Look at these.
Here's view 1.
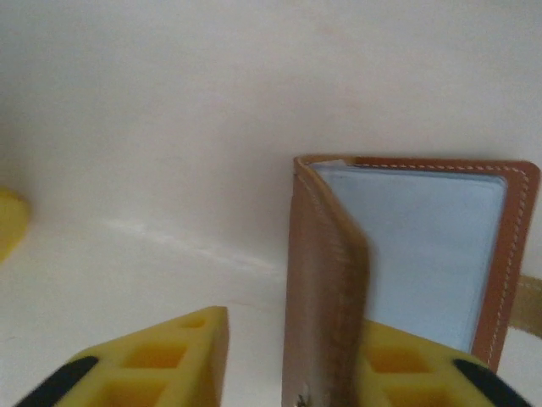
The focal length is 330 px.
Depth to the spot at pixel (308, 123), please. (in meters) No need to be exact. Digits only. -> 0.12
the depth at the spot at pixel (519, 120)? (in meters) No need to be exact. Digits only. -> 0.11
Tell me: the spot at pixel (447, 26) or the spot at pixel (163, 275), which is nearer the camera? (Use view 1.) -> spot at pixel (447, 26)
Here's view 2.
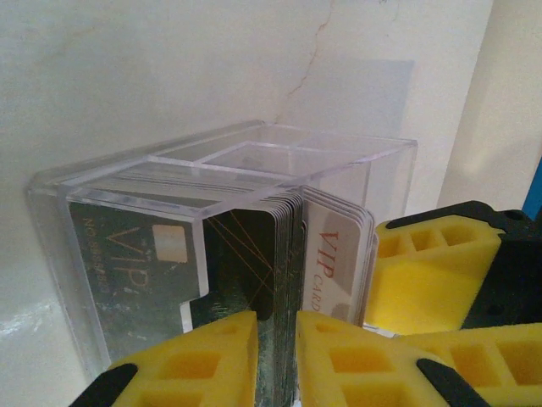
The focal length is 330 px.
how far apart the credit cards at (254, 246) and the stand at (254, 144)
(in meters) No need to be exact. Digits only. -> 0.07
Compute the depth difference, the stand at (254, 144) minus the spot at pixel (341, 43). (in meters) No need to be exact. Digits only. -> -0.04
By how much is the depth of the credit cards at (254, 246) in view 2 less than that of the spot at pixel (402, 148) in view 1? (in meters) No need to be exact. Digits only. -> 0.03
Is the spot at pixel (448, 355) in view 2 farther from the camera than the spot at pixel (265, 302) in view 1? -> No
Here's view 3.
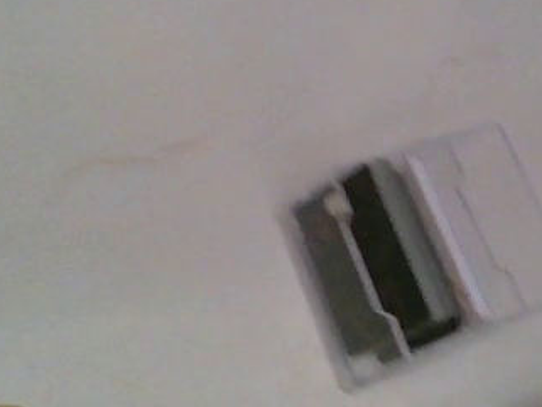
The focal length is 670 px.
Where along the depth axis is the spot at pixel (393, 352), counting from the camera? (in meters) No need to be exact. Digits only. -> 0.32
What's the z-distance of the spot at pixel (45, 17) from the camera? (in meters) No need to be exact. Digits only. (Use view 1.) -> 0.11
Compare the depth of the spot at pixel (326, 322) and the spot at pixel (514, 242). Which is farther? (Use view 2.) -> spot at pixel (514, 242)
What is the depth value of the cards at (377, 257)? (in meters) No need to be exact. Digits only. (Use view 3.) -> 0.33
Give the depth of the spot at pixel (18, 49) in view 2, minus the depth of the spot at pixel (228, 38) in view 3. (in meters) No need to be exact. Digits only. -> -0.33
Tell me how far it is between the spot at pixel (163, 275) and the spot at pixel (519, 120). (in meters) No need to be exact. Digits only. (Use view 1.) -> 0.14
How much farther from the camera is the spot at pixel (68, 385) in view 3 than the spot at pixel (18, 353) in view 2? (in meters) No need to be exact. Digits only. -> 0.22
